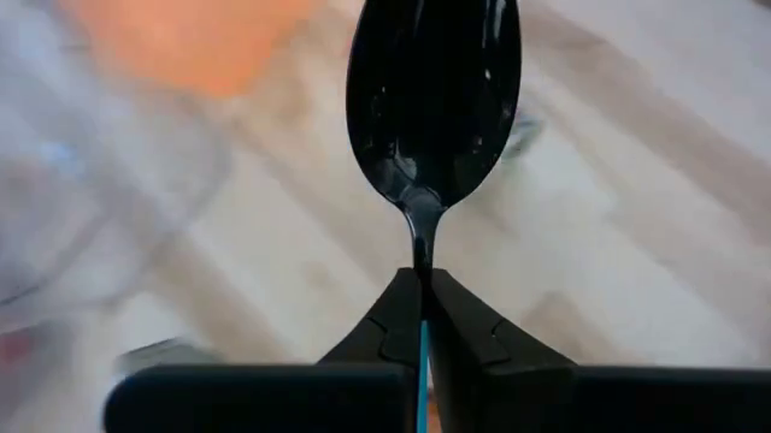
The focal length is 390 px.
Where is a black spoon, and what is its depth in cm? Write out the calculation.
Pixel: (431, 95)
Opposite edges: (352, 144), (504, 144)
Size in the image = 504 - 352 = 152 px
Real size: about 4.0 cm
Depth = focal length * real size / size in the image = 390 * 4.0 / 152 = 10.3 cm
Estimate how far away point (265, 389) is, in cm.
3.5
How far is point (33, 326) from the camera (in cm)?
28.7
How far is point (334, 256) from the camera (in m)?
0.242
